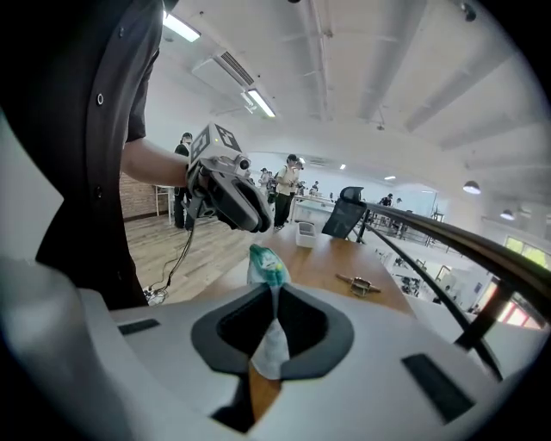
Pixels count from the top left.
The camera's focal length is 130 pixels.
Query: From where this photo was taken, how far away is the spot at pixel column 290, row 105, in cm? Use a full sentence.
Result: The distance between the lens and the spot at pixel column 290, row 105 is 302.1 cm.
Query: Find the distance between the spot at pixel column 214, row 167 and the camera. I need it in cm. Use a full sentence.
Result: The depth of the spot at pixel column 214, row 167 is 17.2 cm.
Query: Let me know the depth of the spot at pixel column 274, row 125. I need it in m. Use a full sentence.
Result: The spot at pixel column 274, row 125 sits 3.945 m from the camera.
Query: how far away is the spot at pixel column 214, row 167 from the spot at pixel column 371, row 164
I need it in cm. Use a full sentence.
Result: The distance separating the spot at pixel column 371, row 164 and the spot at pixel column 214, row 167 is roughly 452.3 cm.
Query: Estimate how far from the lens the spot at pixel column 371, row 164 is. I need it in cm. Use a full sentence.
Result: The spot at pixel column 371, row 164 sits 321.5 cm from the camera.
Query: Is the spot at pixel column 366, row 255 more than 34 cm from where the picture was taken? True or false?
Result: True
